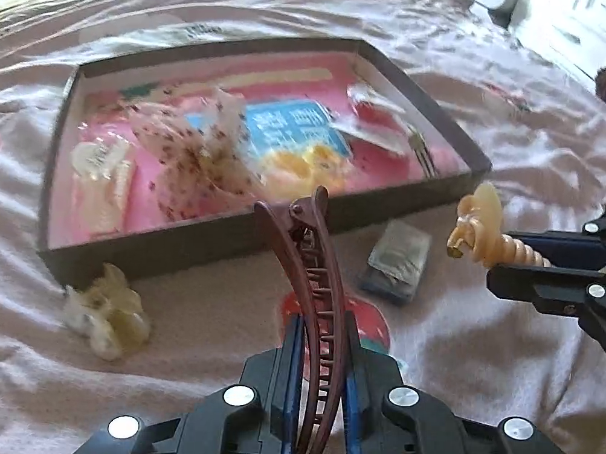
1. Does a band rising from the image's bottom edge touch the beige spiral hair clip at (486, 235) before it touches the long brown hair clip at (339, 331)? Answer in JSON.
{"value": "no"}
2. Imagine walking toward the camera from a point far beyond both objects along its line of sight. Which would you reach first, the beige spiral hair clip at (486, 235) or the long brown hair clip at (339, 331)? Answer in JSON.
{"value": "the beige spiral hair clip"}
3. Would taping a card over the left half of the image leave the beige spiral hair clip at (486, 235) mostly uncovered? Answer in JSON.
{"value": "yes"}
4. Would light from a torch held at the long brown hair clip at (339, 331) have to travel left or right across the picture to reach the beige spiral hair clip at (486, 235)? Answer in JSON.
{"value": "right"}
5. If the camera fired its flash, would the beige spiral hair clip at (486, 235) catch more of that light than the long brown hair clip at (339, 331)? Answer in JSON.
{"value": "no"}
